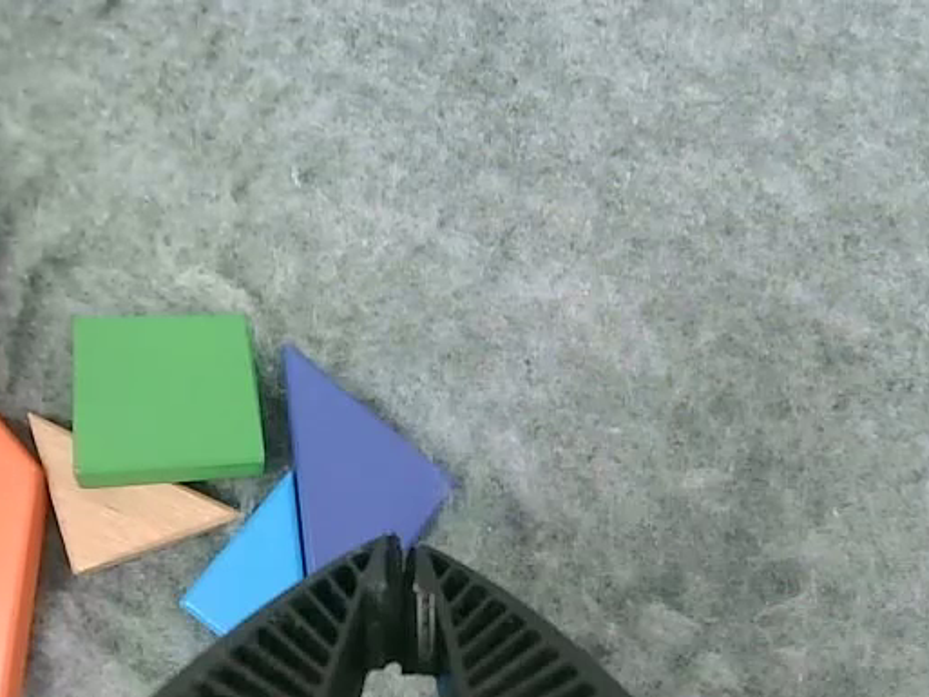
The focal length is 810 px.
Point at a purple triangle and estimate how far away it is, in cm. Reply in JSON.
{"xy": [368, 487], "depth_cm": 17.2}
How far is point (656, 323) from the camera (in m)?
0.203
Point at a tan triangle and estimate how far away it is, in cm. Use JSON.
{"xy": [114, 524], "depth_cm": 16.2}
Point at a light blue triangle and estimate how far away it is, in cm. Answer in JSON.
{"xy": [256, 569], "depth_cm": 16.4}
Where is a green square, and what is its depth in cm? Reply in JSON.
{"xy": [163, 384], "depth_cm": 16.5}
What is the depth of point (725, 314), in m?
0.207
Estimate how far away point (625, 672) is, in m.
0.179
